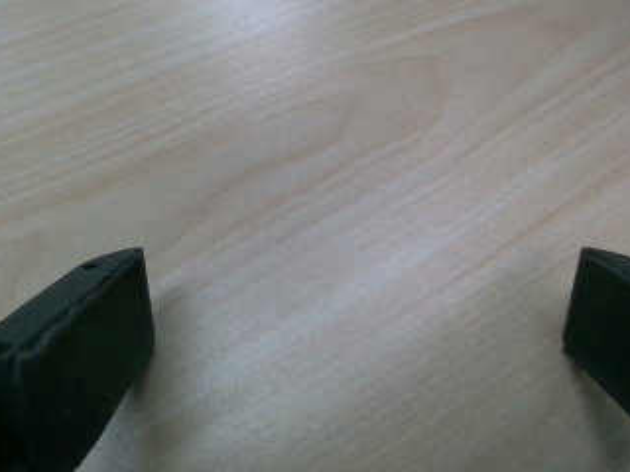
Give me the direct distance from the spot at column 150, row 148 to the spot at column 477, row 233.
A. 4.4 centimeters
B. 9.5 centimeters
C. 20.4 centimeters

B

Say how far the spot at column 280, row 410 is from the spot at column 343, row 73.
A. 5.7 centimeters
B. 10.2 centimeters
C. 3.2 centimeters

B

What distance separates the spot at column 288, row 325 from the camera?
A. 18.6 centimeters
B. 5.5 centimeters
C. 10.1 centimeters

C

